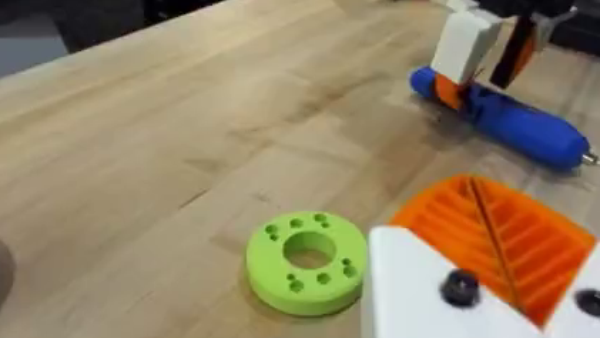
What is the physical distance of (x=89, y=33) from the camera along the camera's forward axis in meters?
2.422

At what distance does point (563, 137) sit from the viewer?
1.532ft

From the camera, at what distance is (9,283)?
1.238 feet

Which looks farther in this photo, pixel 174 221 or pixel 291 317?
pixel 174 221

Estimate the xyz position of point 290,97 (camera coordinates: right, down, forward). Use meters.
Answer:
(-0.011, -0.081, 0.593)

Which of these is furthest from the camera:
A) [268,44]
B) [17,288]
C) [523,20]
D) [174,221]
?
[268,44]

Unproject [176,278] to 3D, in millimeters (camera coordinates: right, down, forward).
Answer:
(-88, 78, 380)

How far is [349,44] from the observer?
719mm

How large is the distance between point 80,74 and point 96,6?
2.320m

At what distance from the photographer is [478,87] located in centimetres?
54.1

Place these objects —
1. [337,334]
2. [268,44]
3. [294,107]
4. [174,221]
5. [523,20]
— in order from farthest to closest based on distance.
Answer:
1. [268,44]
2. [294,107]
3. [523,20]
4. [174,221]
5. [337,334]

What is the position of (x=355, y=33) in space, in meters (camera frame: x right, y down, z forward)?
(0.082, -0.198, 0.753)

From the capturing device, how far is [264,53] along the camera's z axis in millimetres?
686

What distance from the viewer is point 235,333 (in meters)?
0.343

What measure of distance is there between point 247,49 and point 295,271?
415 millimetres

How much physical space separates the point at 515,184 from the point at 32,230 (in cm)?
41.0

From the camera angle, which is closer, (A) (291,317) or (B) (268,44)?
(A) (291,317)

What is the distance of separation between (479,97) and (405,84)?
0.116 meters

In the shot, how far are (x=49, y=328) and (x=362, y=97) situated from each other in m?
0.387

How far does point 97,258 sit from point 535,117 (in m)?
0.405

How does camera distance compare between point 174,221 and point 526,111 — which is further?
point 526,111

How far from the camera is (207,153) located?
50.5cm

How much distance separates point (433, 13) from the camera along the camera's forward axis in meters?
0.828
